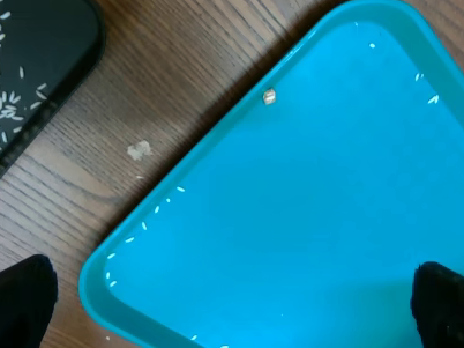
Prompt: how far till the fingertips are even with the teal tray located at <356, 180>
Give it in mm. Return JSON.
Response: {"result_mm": 168}

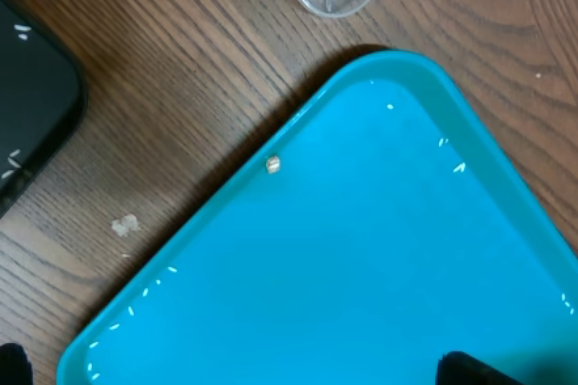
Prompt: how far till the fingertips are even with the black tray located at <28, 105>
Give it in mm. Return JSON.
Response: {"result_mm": 144}

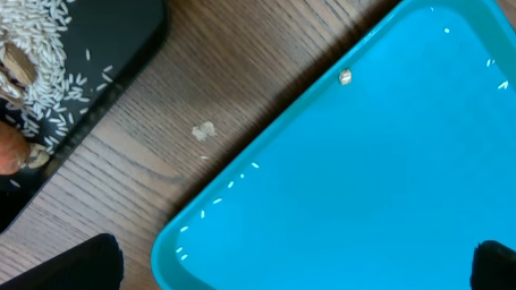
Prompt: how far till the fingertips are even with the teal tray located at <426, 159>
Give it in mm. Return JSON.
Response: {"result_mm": 170}

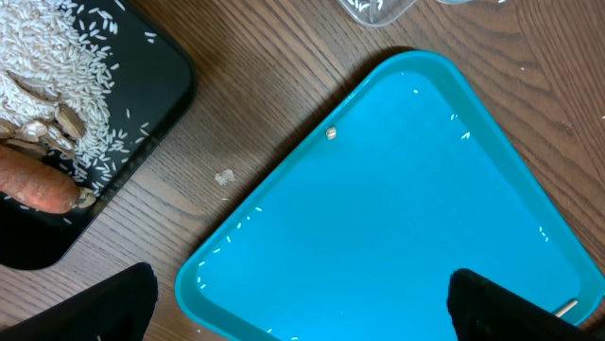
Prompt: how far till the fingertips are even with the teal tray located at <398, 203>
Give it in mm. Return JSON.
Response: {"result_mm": 167}

